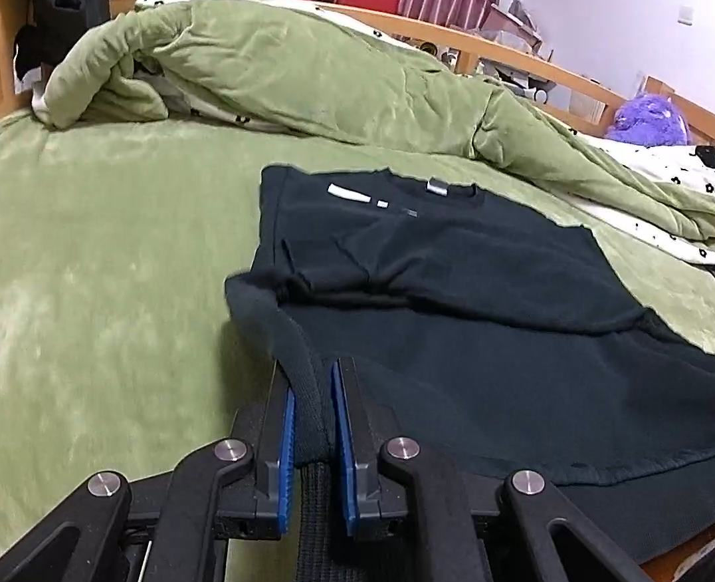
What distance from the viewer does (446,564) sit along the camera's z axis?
0.05 m

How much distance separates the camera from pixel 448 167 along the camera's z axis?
0.74 m

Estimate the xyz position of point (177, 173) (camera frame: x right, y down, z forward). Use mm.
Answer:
(-250, -163, 517)

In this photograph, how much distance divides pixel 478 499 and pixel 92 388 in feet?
0.90

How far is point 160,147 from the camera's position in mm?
578

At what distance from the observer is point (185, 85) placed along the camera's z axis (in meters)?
0.65

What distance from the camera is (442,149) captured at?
0.77m

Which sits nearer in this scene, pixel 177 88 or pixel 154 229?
pixel 154 229

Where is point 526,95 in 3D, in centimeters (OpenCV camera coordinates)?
(98.9, -107.7, 199.0)

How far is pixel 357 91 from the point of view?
74.0 centimetres

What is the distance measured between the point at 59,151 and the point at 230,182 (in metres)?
0.32

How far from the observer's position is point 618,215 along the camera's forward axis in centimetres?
73.7

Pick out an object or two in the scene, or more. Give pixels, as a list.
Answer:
- dark sweatshirt [484,308]

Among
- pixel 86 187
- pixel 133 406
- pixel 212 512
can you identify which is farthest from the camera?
pixel 86 187

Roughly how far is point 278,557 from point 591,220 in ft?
2.56

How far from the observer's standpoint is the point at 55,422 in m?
0.21

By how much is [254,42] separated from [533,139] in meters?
0.59

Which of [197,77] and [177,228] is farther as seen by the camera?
[197,77]
